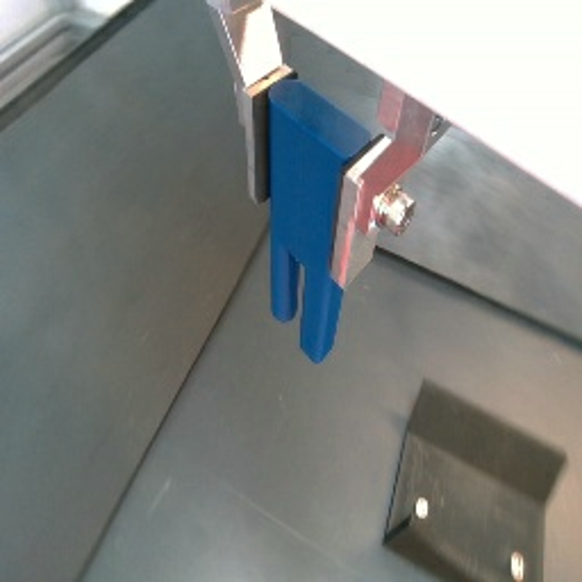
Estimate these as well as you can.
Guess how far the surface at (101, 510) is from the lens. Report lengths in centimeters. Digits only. 28.7
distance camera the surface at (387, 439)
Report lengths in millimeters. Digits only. 330
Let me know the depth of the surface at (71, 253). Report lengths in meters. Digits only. 0.285
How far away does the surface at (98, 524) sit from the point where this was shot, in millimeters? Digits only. 284
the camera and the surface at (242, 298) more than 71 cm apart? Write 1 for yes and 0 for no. 0
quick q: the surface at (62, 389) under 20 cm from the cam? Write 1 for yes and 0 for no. 0
